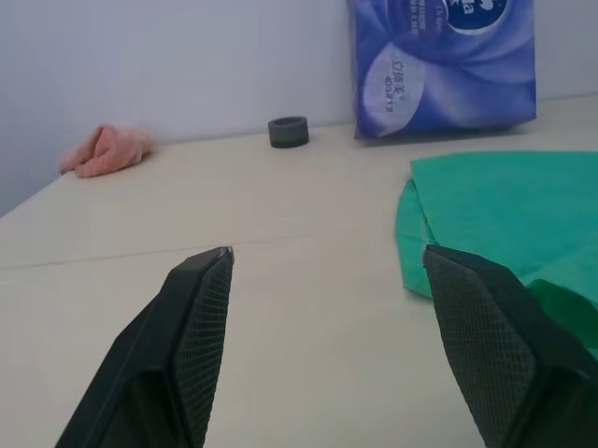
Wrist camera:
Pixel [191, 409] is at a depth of 67 millimeters.
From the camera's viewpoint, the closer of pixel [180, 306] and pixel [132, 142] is pixel [180, 306].
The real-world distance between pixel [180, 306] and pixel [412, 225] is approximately 257 millimeters.
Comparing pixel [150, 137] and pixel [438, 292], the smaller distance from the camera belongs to pixel [438, 292].
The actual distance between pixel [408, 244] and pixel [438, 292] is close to 191 millimeters.
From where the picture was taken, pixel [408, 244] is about 279 millimeters away.
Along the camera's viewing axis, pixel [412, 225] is 300 millimeters out.
